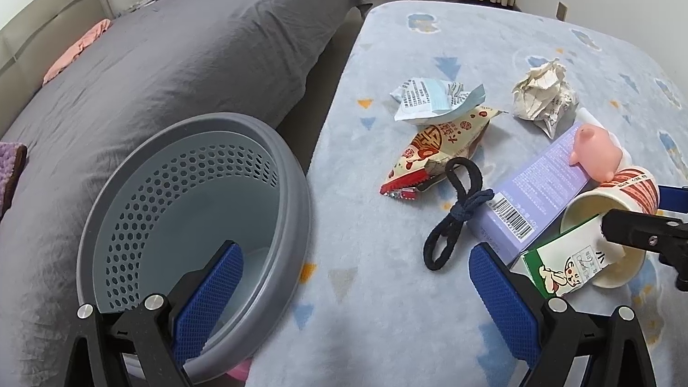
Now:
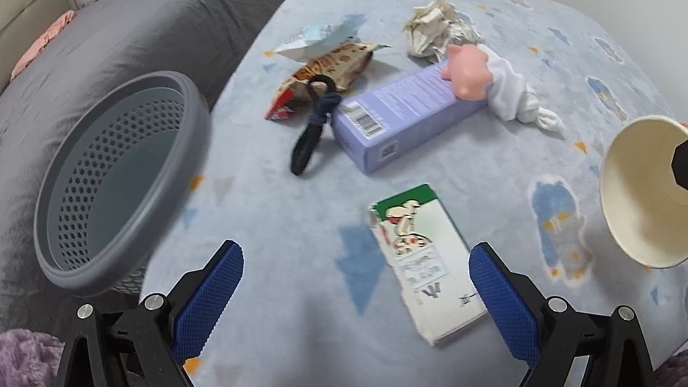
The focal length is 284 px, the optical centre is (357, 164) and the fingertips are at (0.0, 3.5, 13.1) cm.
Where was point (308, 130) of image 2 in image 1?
[448, 223]
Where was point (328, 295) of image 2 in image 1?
out of view
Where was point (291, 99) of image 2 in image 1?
[422, 180]
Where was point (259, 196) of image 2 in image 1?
[390, 294]
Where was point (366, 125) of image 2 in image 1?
[517, 224]
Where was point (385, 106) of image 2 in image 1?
[528, 199]
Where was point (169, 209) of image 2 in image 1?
[281, 304]
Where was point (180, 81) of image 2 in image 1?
[262, 133]
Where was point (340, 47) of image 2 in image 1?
[464, 114]
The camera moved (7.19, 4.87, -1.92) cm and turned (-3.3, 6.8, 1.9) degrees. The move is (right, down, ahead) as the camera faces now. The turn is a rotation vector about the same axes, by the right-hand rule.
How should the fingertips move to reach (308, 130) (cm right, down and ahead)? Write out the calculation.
Match in image 1: (448, 223)
Lens distortion: small
With the camera's turn undone = (448, 223) rotated by (3.3, -6.8, -1.9) degrees = (413, 202)
Shift in x = 413 - 308 = 105 px
Pixels from centre = 413 - 357 = 56 px
Depth = (focal length * move right - pixels from centre * move ahead) / shift = (284 * 7.19 - 56 * (-1.92)) / 105 = (2041.96 - (-107.52)) / 105 = 2149.48 / 105 = 20.5 cm
Right of the camera = (x - centre x) * depth / focal length = (308 - 357) * 20.5 / 284 = -3.5 cm
Down from the camera = (y - centre y) * depth / focal length = (130 - 164) * 20.5 / 284 = -2.5 cm
From the fingertips = (right, down, depth) - fingertips = (-3.5, -2.5, 20.5) - (0.0, 3.5, 13.1) = (-3.5, -6.0, 7.4) cm
Between the fingers? no
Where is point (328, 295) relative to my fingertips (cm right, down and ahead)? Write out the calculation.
Match in image 1: out of view, so can't triangulate
Estimated depth ≈ 15.0 cm
Right of the camera ≈ -1.7 cm
Down from the camera ≈ 7.5 cm
From the fingertips = (right, down, depth) - fingertips = (-1.7, 7.5, 15.0) - (0.0, 3.5, 13.1) = (-1.7, 4.0, 1.9) cm
Between the fingers? no
